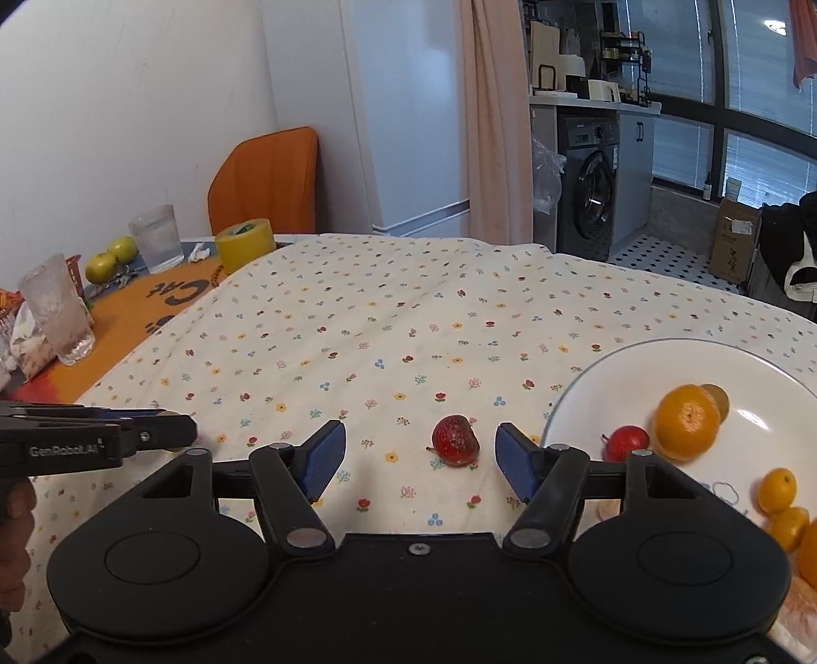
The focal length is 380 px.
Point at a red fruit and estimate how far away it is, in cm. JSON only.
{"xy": [455, 441], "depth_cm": 18.7}
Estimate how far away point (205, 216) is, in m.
1.109
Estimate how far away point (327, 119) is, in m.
0.895
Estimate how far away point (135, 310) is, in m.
0.422
